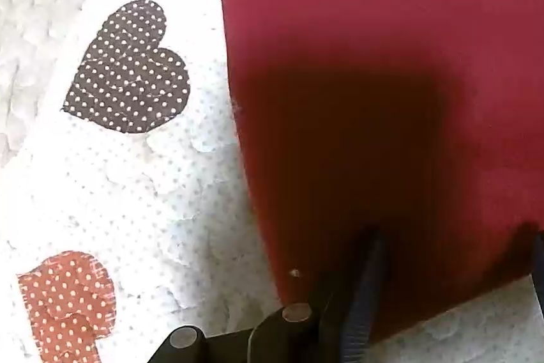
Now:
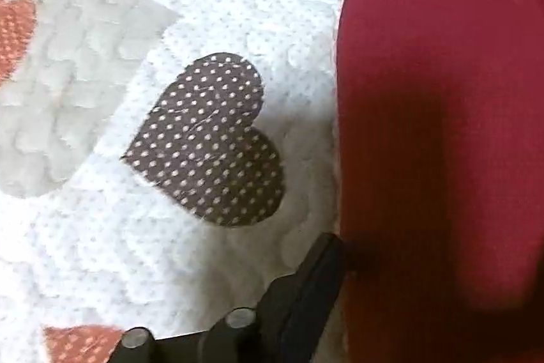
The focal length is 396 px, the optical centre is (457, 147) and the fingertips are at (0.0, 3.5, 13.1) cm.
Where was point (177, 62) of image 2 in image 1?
[95, 22]
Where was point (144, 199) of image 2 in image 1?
[81, 134]
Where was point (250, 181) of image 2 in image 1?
[161, 89]
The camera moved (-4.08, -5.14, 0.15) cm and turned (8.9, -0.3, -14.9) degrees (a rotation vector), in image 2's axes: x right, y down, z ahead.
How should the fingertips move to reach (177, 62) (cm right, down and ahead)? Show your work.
Same point in image 1: (95, 22)
Lens distortion: too large to triangulate
Depth ≈ 14.6 cm
Right of the camera ≈ -12.9 cm
Down from the camera ≈ -3.9 cm
From the fingertips = (right, down, depth) − fingertips = (-12.9, -3.9, 14.6) − (0.0, 3.5, 13.1) = (-12.9, -7.4, 1.5) cm
Between the fingers? no
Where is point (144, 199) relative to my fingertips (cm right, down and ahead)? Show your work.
Same point in image 1: (81, 134)
Lens distortion: too large to triangulate
Depth ≈ 11.9 cm
Right of the camera ≈ -12.3 cm
Down from the camera ≈ 2.0 cm
From the fingertips = (right, down, depth) − fingertips = (-12.3, 2.0, 11.9) − (0.0, 3.5, 13.1) = (-12.3, -1.5, -1.2) cm
Between the fingers? no
